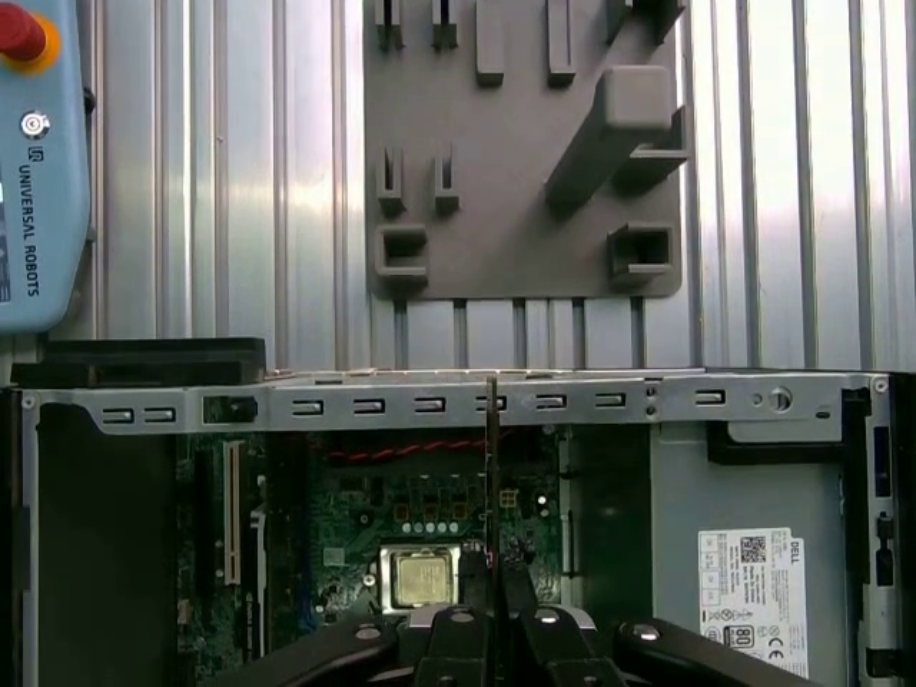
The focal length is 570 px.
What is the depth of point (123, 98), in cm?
37.2
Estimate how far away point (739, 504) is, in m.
0.222
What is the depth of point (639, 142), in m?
0.256
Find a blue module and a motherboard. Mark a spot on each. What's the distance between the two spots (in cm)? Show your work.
Blue module: at (43, 118), depth ~ 33.8 cm
Motherboard: at (307, 530), depth ~ 35.0 cm
Offset across the image ~ 29.6 cm
Depth offset = 35.0 - 33.8 = 1.2 cm
Straight-line distance = sqrt(offset across the image**2 + depth offset**2) = sqrt(29.6**2 + 1.2**2) = 29.6 cm
